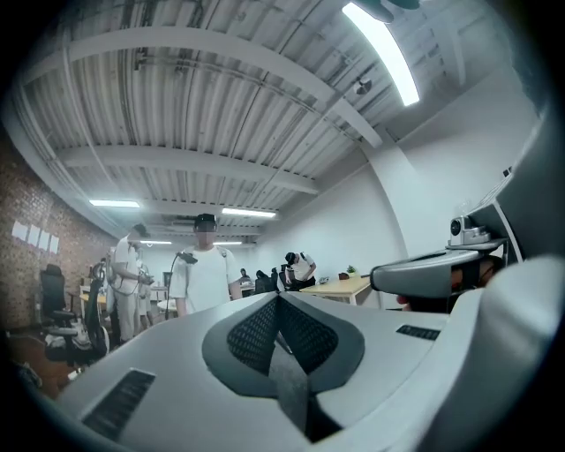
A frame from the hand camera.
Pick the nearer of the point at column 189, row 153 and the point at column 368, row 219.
The point at column 189, row 153.
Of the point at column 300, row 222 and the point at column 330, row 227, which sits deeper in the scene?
The point at column 300, row 222.
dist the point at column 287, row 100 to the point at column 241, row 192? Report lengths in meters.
2.13 m.
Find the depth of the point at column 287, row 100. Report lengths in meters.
1.25 m.
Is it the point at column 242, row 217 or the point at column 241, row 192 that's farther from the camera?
The point at column 242, row 217.
